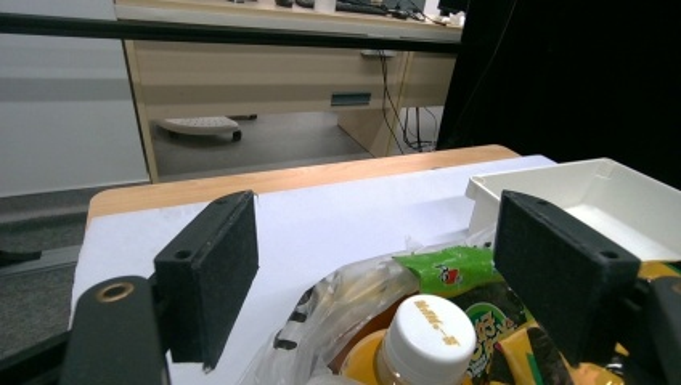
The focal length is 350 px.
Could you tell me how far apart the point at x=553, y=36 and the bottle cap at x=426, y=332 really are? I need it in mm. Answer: 1570 mm
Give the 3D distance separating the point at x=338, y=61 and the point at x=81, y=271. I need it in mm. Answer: 1365 mm
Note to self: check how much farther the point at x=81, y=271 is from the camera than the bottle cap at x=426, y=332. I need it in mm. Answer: 203 mm
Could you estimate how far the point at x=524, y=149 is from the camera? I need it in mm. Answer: 1467 mm
